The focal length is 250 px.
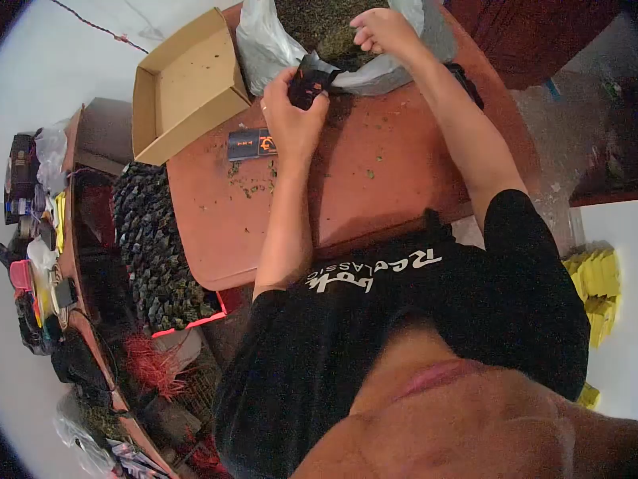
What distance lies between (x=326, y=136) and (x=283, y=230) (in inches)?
7.04

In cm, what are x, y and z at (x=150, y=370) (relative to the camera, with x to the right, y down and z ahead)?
(-72.0, 55.7, 74.7)

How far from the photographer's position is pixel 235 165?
426 millimetres

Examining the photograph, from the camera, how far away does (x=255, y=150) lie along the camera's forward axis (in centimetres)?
41.6

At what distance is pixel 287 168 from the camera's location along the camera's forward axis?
32.1 centimetres

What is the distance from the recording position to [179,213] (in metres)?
0.477

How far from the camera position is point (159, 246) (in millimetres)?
564

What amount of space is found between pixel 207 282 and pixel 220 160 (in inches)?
10.05

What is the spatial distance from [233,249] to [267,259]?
0.119 meters

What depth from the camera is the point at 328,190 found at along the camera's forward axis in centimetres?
40.0

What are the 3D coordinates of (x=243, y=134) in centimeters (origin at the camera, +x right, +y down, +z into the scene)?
(-14.5, -19.9, 42.1)

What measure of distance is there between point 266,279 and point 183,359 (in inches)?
36.07

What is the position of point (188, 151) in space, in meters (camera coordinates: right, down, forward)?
(-0.284, -0.188, 0.452)

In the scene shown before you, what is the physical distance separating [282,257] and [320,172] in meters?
0.154

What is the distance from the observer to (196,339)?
1047mm

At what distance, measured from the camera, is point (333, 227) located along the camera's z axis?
402 millimetres

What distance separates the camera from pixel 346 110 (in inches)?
15.11
